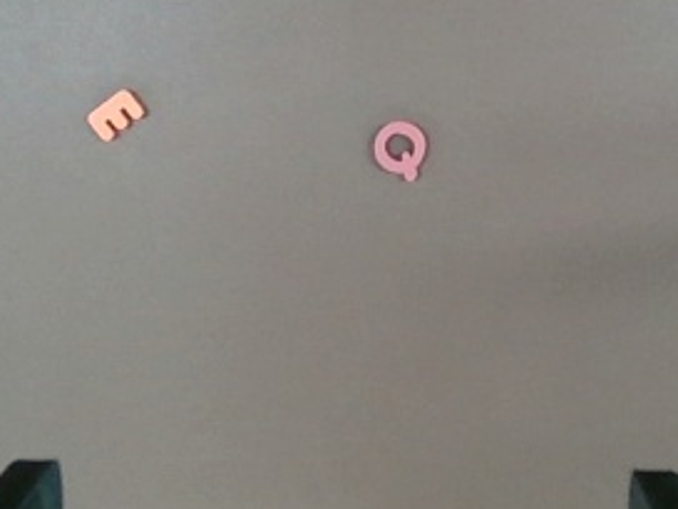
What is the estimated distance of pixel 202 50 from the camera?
0.606 meters

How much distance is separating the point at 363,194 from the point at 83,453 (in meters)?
0.251

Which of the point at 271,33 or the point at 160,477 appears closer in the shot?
the point at 271,33

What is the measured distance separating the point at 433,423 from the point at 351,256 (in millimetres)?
125

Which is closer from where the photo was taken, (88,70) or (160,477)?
(88,70)

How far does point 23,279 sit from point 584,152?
371 mm

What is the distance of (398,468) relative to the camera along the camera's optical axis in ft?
2.156

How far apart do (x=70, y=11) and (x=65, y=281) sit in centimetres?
17.3

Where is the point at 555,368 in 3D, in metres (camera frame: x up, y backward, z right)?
(-0.075, -0.642, 0.144)

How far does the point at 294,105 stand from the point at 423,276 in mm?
139

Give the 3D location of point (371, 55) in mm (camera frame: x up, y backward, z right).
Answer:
(127, -604, 21)

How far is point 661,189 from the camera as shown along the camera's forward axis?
61.7 cm

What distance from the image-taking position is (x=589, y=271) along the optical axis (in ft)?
2.062

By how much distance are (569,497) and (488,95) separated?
27.7 centimetres

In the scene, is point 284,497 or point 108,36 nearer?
point 108,36

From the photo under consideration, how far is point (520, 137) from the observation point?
612 millimetres

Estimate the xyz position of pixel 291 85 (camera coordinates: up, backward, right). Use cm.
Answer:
(10.8, -60.9, -3.0)

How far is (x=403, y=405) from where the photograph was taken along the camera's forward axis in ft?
2.128

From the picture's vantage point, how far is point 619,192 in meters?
0.618

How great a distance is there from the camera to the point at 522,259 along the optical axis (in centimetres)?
62.8

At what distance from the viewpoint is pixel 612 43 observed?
0.599m
